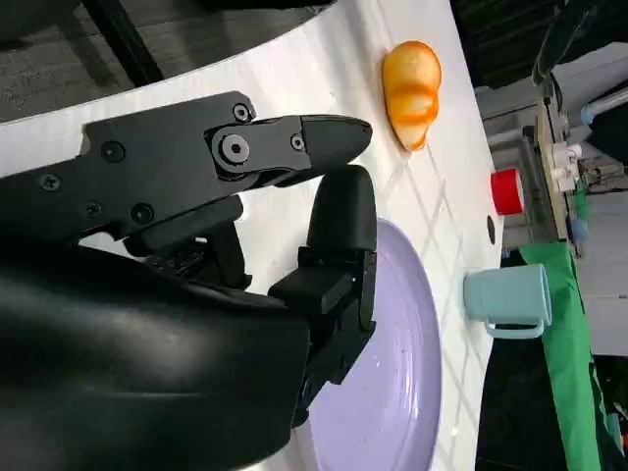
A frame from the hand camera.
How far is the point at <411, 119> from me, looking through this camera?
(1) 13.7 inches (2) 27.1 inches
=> 1
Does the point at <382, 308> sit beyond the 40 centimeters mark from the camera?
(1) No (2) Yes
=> 1
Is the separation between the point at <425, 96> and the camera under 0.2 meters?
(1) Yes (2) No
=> 2
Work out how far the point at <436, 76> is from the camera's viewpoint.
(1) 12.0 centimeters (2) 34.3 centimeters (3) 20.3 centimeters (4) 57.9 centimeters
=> 2
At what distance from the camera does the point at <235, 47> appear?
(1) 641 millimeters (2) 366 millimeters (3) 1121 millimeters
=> 3
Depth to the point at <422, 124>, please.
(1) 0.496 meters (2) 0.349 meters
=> 2
